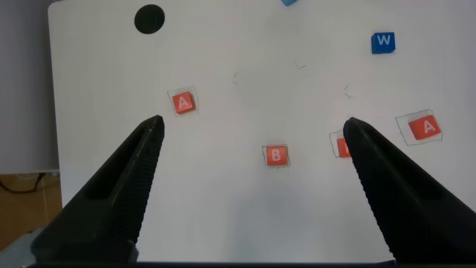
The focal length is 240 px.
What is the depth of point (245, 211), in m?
0.384
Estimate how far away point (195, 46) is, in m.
0.426
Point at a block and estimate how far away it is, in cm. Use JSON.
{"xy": [424, 126], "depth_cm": 36.0}
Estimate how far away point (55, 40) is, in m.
0.458
